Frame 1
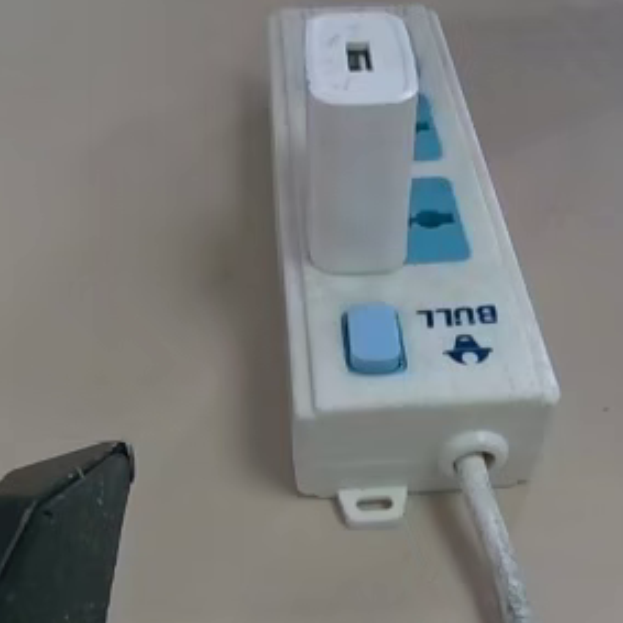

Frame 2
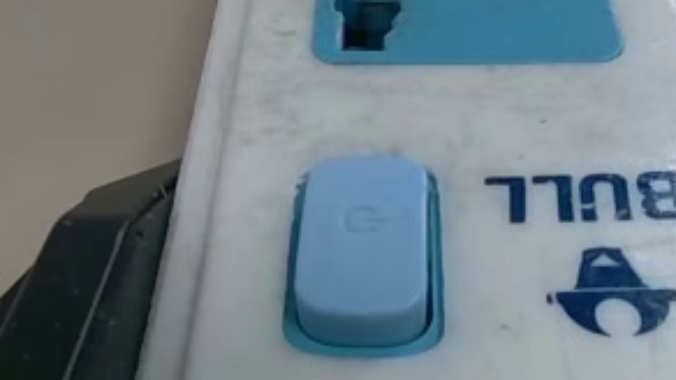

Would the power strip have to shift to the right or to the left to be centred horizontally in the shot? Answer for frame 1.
left
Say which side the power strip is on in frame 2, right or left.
right
